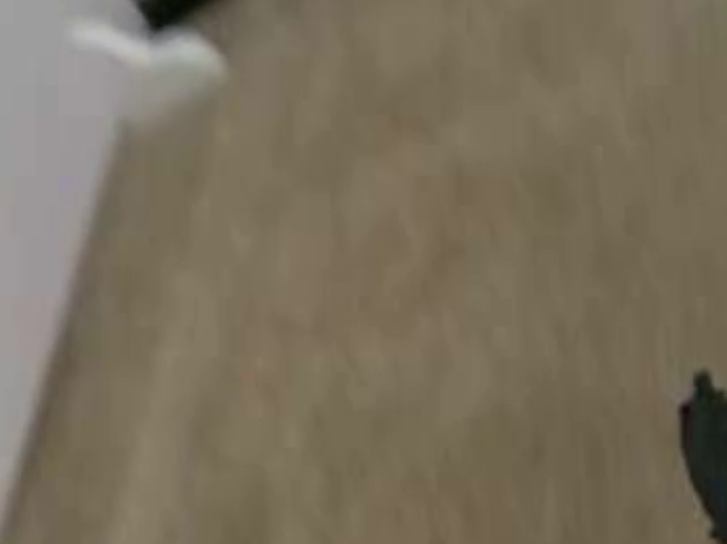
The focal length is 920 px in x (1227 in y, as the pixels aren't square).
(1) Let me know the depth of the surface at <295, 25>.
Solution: 0.937 m
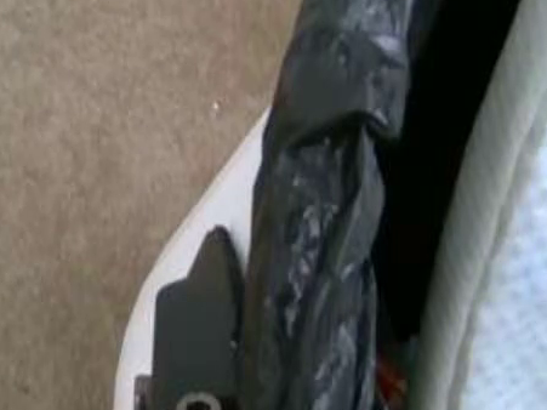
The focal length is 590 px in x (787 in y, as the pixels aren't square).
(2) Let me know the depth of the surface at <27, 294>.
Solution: 0.450 m
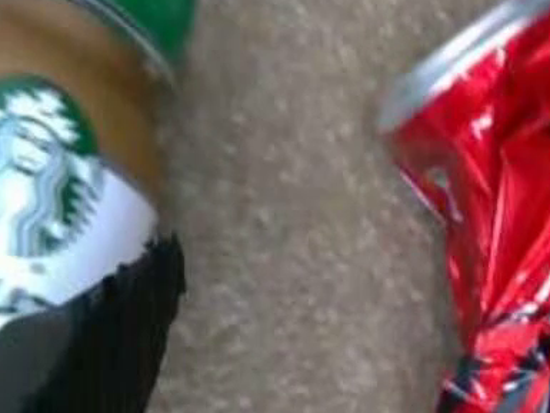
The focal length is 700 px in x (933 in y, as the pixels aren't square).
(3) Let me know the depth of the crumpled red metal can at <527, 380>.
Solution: 0.189 m
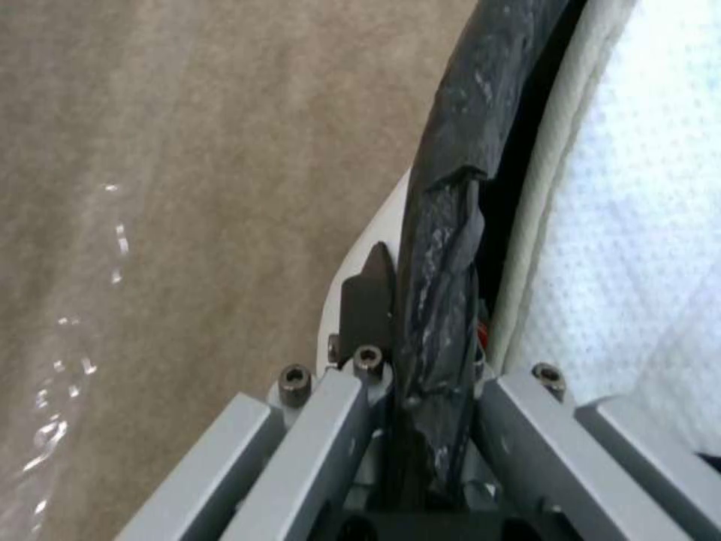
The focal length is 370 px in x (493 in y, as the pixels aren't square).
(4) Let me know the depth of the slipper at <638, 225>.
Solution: 0.104 m
